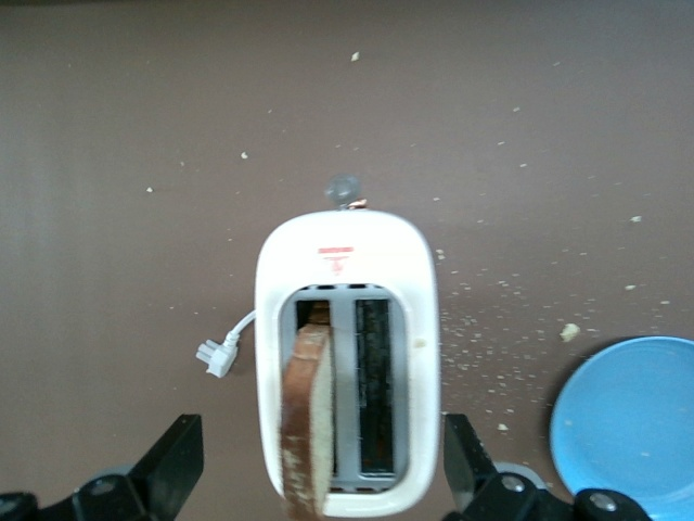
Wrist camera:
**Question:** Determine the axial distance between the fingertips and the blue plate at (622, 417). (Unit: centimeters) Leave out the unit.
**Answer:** 25.6

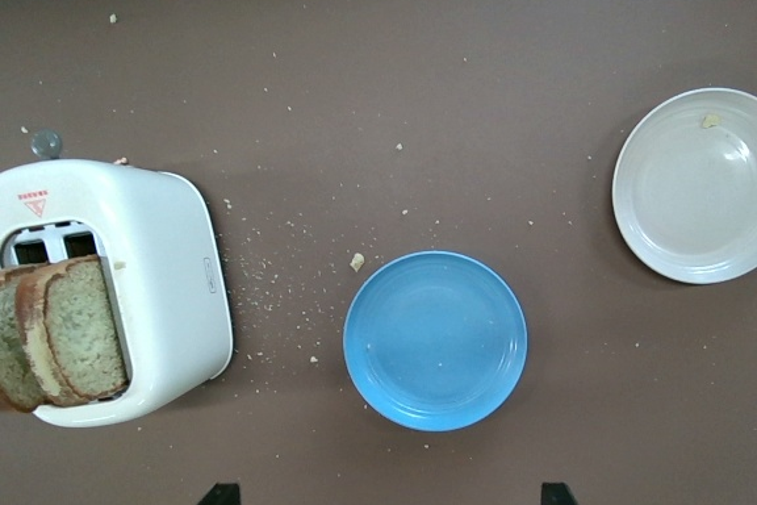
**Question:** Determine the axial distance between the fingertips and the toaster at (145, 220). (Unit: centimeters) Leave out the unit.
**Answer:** 27.3

